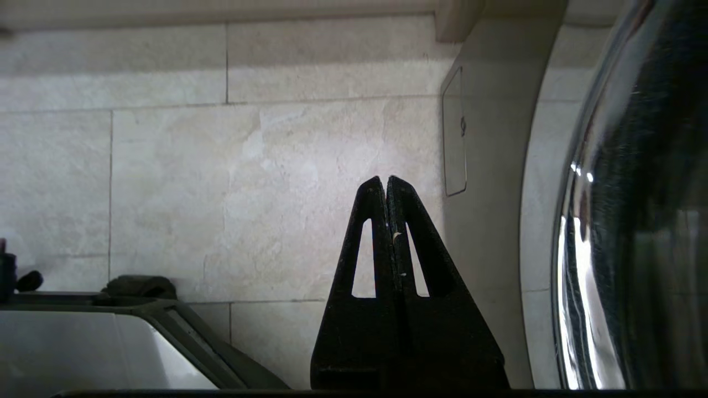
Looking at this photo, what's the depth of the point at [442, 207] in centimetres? ~58.9 centimetres
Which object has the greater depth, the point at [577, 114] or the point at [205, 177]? the point at [205, 177]
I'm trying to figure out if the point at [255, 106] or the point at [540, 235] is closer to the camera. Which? the point at [540, 235]
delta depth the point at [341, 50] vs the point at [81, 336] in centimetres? ~27.3 centimetres
